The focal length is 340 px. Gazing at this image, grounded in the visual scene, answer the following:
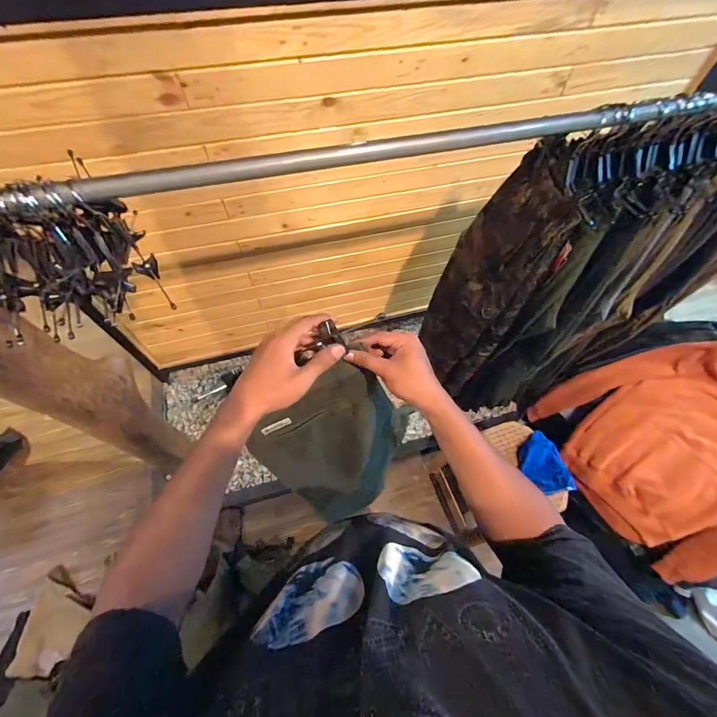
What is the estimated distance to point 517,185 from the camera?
78.2cm

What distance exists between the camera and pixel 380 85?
0.856 meters

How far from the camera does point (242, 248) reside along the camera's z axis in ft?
3.655

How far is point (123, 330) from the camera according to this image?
124.0cm

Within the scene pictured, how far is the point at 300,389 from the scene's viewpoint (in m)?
0.391

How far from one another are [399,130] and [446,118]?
0.420 feet

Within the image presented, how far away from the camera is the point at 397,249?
1331mm

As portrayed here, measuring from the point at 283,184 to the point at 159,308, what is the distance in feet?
1.956

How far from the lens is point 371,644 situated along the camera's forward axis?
0.255 m

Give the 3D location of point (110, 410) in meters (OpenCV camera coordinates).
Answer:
(-0.651, 0.136, 0.888)

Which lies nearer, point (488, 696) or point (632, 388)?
point (488, 696)

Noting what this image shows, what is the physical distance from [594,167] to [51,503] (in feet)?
7.309

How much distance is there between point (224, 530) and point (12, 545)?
34.72 inches

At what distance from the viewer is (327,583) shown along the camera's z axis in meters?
0.347

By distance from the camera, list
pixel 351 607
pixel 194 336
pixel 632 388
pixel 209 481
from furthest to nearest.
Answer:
pixel 194 336 > pixel 632 388 > pixel 209 481 > pixel 351 607

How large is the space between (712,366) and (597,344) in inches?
12.18

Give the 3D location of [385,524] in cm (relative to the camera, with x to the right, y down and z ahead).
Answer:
(3.6, 22.2, 45.5)

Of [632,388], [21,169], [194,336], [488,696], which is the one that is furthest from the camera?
[194,336]

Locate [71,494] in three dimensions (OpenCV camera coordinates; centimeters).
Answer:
(-131.0, 61.9, 154.1)

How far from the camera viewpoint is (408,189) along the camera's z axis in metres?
1.115

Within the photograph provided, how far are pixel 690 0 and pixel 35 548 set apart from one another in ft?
9.942

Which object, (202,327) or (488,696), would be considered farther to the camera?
(202,327)
